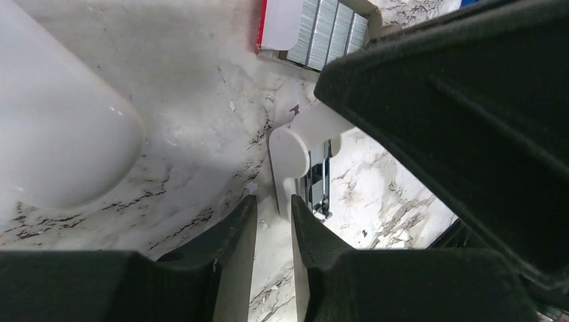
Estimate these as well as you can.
* **sideways offset of the white oblong casing at 72,127 from fingertips:** Left: 3.4 centimetres
